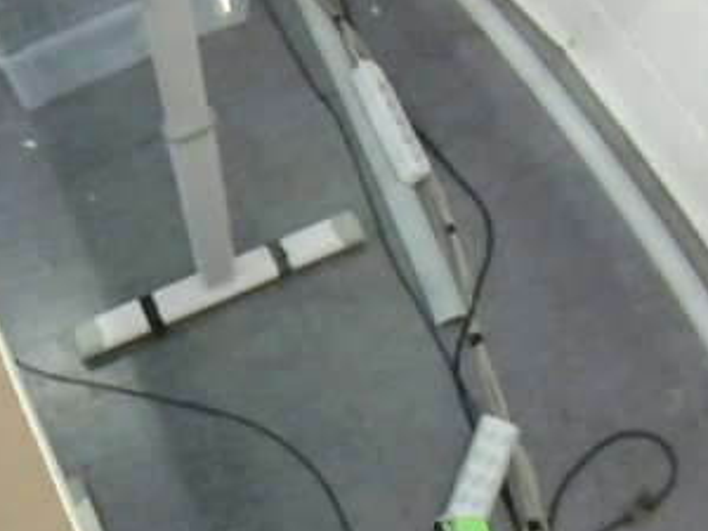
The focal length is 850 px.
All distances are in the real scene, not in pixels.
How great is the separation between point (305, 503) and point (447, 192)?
1.987 feet

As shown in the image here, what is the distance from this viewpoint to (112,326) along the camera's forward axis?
4.354 ft

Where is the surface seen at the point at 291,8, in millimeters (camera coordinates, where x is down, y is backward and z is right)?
(-531, -1715, -115)

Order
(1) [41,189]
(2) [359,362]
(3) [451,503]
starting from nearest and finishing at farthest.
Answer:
(3) [451,503]
(2) [359,362]
(1) [41,189]

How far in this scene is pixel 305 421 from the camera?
4.276 feet

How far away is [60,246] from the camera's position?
56.08 inches

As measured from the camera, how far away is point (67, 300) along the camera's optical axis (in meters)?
1.377

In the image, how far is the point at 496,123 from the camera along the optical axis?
160.3 cm

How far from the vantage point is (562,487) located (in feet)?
4.199

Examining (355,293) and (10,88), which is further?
(10,88)

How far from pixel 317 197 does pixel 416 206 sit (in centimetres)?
17.3

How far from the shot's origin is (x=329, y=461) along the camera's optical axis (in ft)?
4.180

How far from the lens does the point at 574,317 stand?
142.0 centimetres

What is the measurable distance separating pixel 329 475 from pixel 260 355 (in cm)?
22.4

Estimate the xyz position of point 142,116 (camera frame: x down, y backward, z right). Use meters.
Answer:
(-0.285, -1.564, -0.388)

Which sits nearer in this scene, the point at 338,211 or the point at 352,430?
the point at 352,430

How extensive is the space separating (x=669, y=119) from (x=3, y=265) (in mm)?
1170

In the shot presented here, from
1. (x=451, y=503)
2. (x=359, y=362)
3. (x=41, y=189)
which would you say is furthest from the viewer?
(x=41, y=189)

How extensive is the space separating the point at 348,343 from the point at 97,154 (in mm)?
583

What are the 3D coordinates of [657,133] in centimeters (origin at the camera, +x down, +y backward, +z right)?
(-23.9, -143.8, 53.5)

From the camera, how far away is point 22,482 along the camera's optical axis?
355mm

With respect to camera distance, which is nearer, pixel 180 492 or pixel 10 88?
pixel 180 492

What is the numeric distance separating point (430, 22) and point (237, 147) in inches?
19.78
